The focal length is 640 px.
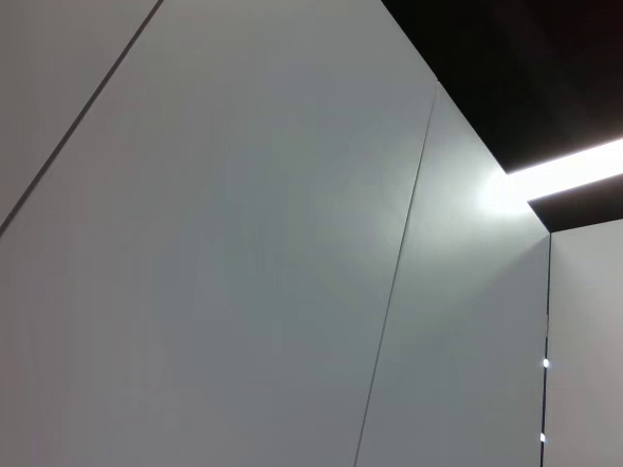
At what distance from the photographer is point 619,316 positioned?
3.323ft

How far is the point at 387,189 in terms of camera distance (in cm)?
81.4

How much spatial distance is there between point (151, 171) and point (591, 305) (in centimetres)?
80.0

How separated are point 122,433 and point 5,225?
6.75 inches

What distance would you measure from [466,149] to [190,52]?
1.753ft

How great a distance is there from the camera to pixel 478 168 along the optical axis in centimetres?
102.8

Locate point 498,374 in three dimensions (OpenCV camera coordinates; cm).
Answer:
(26.7, 20.2, 92.7)

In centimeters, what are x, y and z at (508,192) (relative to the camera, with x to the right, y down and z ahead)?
(33.2, -6.9, 109.5)

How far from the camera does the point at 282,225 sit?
653mm

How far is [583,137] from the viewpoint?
121.95 inches

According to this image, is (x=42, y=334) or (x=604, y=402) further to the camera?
(x=604, y=402)

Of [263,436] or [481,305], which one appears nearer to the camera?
[263,436]

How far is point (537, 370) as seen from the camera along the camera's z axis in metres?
1.025

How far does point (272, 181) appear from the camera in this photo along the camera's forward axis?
656 mm

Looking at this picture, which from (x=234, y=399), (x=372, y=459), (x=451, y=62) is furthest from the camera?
(x=451, y=62)

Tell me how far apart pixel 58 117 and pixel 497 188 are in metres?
0.757

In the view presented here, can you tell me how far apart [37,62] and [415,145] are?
530 millimetres

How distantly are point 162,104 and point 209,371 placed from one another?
238mm

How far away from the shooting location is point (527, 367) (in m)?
1.001

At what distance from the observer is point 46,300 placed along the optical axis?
1.496 ft

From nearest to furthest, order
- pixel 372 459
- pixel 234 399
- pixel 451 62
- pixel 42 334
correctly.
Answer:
1. pixel 42 334
2. pixel 234 399
3. pixel 372 459
4. pixel 451 62

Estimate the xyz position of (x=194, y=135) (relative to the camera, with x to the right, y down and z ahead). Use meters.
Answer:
(-0.107, -0.090, 0.591)
